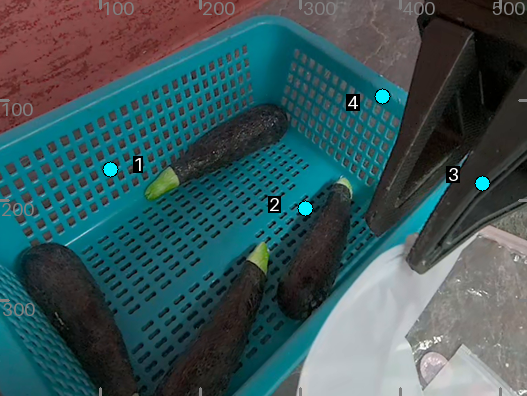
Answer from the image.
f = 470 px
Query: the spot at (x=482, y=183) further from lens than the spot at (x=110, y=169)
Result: nope
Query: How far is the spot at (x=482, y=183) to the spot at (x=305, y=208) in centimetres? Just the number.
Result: 30.4
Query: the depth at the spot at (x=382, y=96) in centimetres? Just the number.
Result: 42.1
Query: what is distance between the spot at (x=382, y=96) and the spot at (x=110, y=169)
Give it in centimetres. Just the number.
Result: 25.3
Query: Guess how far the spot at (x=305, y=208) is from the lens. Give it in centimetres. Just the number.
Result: 46.1
